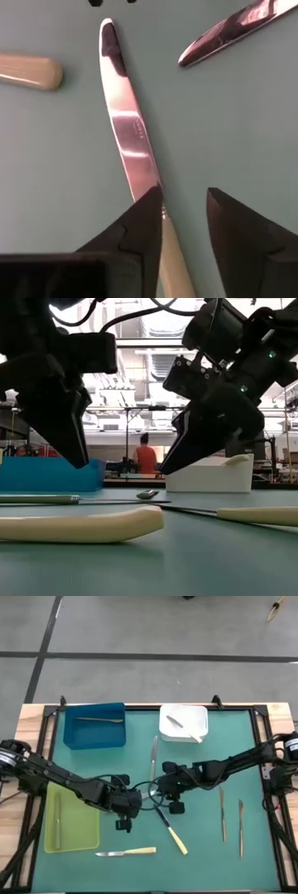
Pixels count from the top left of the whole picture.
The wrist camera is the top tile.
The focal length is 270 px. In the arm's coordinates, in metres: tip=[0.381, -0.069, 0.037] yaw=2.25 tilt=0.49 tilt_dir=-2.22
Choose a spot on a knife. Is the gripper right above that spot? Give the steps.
Knife: at (129, 132)
Going straight down, the gripper lands at: (188, 195)
Offset right in the image ≈ -0.032 m
Offset up in the image ≈ 0.035 m
Image right, in the arm's axes = (cos(yaw), sin(yaw)) = (cos(2.25), sin(2.25)) = (-0.628, 0.778)
Image up, in the arm's axes = (-sin(yaw), cos(yaw)) = (-0.778, -0.628)
Move = offset right * image right + offset up * image up = -0.032 * (-0.628, 0.778) + 0.035 * (-0.778, -0.628) = (-0.007, -0.047) m
New position = tip + move = (0.381, -0.069) + (-0.007, -0.047) = (0.374, -0.116) m
Length of the move = sqrt((-0.007)^2 + (-0.047)^2) = 0.048 m
Lined up (within 0.02 m)? 0.048 >= 0.02, so no
